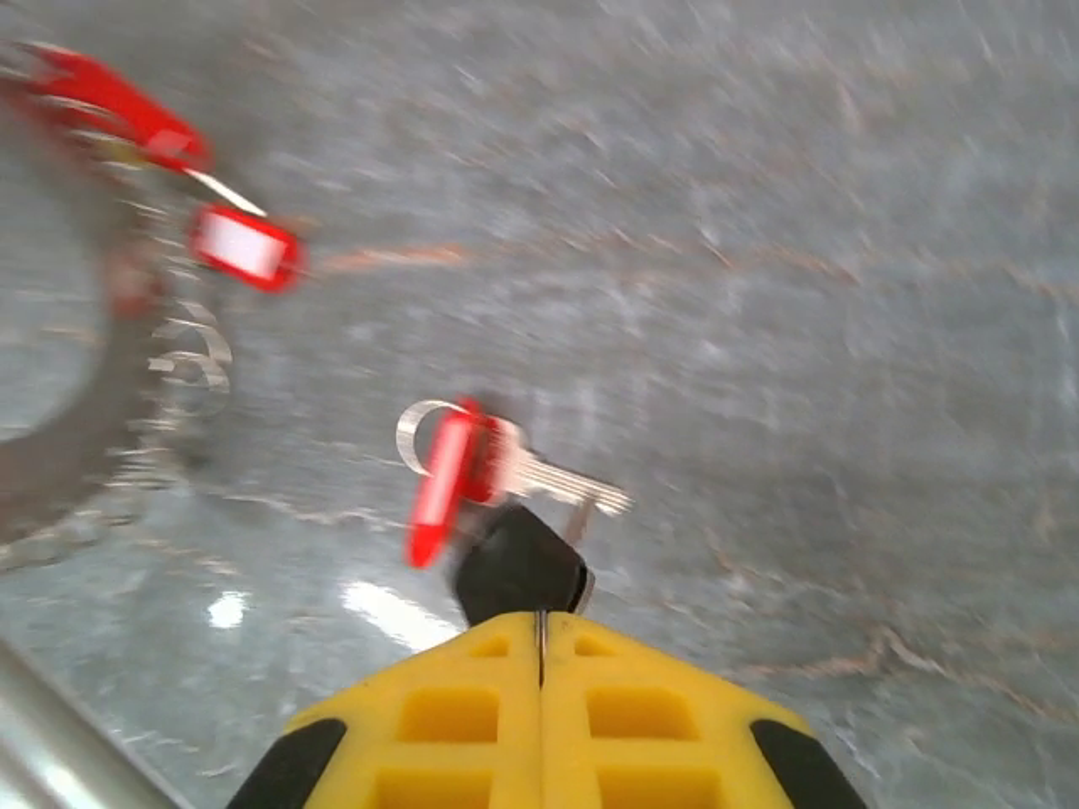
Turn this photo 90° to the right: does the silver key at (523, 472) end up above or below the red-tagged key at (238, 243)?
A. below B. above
A
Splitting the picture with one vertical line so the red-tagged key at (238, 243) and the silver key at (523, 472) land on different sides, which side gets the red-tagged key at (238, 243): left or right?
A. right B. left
B
